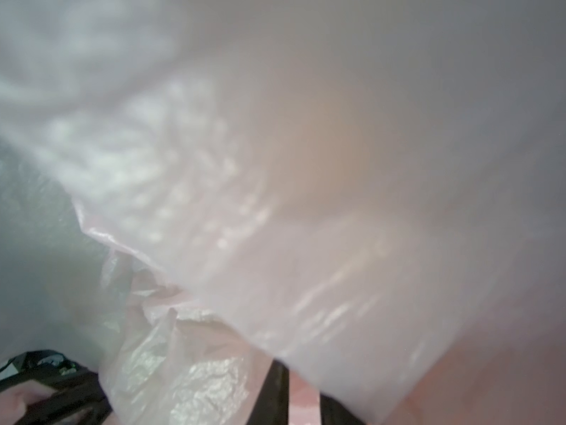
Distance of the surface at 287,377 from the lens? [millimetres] 75 millimetres
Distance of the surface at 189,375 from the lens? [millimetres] 117 millimetres
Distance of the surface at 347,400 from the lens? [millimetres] 67 millimetres
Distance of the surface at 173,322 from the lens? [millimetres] 124 millimetres
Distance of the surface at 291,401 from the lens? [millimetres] 88 millimetres
